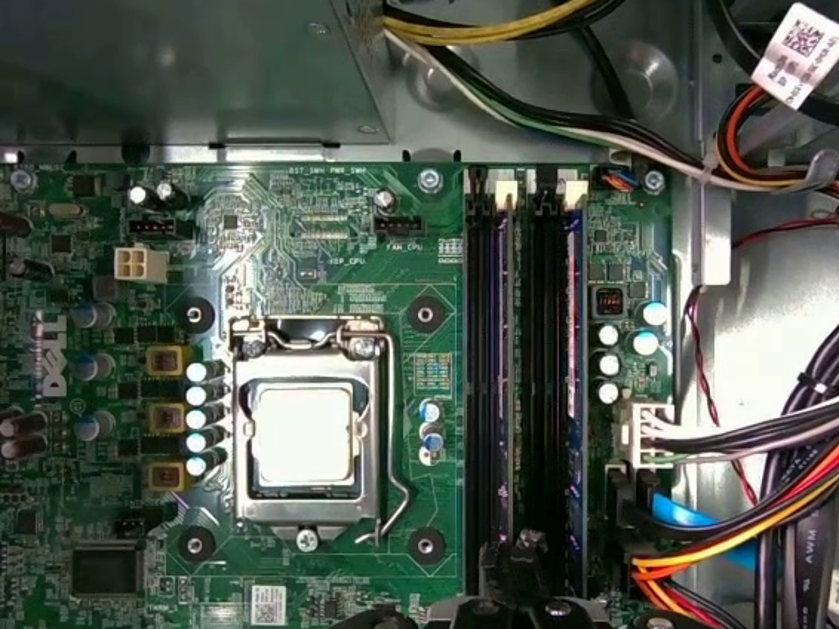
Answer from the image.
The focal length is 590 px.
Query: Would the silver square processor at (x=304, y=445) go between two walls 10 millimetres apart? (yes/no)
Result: No
